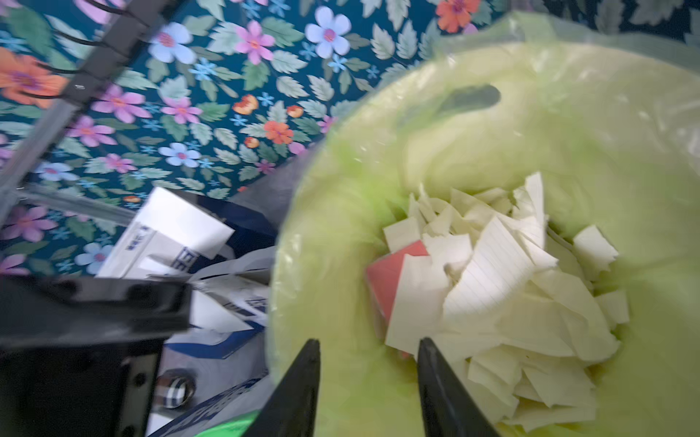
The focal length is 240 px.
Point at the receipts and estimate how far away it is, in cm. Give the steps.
Pixel: (492, 272)
Edge pixels: (465, 267), (514, 294)
Size in pixels = √((514 − 465)² + (294 − 267)²) = 56 px
True size ≈ 5.4 cm
Depth = focal length × true size / size in pixels = 240 × 5.4 / 56 = 23.1 cm
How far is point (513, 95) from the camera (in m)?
0.171
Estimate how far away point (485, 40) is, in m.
0.149
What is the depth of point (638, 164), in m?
0.131
